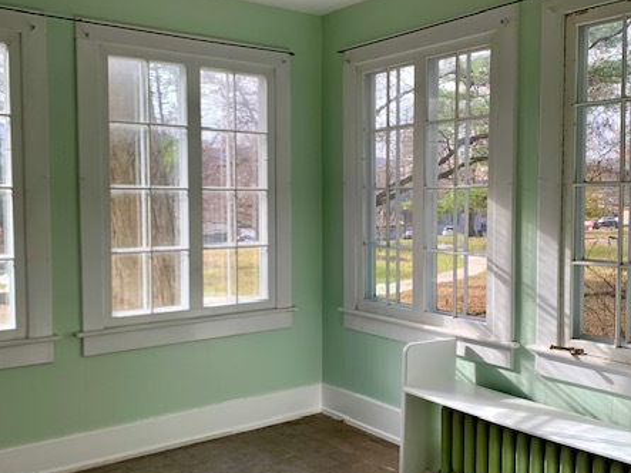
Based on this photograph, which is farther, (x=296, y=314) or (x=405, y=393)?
(x=296, y=314)

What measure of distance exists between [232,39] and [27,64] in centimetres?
140

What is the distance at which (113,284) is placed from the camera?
4.42m

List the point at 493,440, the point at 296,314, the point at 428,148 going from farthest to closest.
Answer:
the point at 296,314 → the point at 428,148 → the point at 493,440

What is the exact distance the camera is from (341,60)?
5100 mm

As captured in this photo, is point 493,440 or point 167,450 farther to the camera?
point 167,450

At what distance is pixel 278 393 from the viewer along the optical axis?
5.17 metres

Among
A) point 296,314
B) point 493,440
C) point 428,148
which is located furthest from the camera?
point 296,314

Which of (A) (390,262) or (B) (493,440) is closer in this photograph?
(B) (493,440)

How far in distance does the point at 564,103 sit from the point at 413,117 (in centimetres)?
117

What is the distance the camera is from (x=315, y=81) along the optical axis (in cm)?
528

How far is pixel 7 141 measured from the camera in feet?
13.2

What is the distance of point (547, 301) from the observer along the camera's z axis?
3666mm

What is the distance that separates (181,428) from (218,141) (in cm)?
199

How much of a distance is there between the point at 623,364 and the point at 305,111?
116 inches

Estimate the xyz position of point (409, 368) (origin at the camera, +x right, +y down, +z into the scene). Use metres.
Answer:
(0.54, 0.76, 3.93)

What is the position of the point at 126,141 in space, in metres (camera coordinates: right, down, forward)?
(-1.21, -0.61, 4.44)

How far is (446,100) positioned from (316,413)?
2575 millimetres

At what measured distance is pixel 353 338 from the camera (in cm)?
508

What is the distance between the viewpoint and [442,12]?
14.1 feet

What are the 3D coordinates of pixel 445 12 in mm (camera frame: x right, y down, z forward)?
(810, -1400, 4265)

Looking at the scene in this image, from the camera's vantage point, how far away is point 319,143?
17.4 ft

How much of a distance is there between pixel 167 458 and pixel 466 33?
327 centimetres
